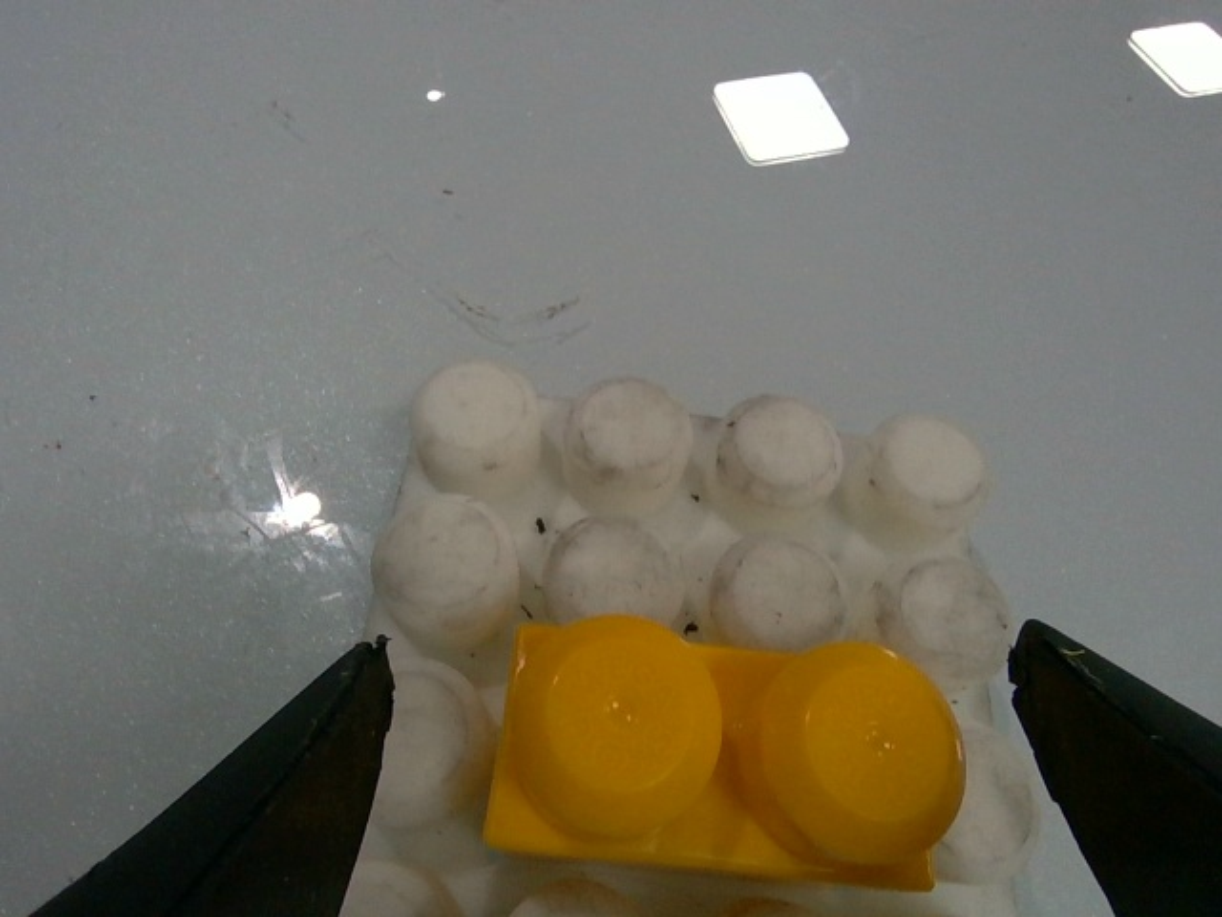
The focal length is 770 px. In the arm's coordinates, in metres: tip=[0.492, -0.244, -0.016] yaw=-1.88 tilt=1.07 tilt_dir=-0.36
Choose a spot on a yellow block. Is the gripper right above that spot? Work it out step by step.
Yellow block: at (718, 747)
Going straight down, the gripper lands at: (677, 630)
Gap right in the image: about 0.005 m
Gap up in the image: about -0.014 m
Image right, in the arm's axes = (cos(yaw), sin(yaw)) = (cos(-1.88), sin(-1.88)) = (-0.304, -0.953)
Image up, in the arm's axes = (-sin(yaw), cos(yaw)) = (0.953, -0.304)
Move = gap right * image right + gap up * image up = 0.005 * (-0.304, -0.953) + (-0.014) * (0.953, -0.304) = (-0.015, -0.001) m
New position = tip + move = (0.492, -0.244) + (-0.015, -0.001) = (0.477, -0.245) m
Distance to move = sqrt((-0.015)^2 + (-0.001)^2) = 0.015 m
Lined up (within 0.02 m)? 0.015 < 0.02, so yes
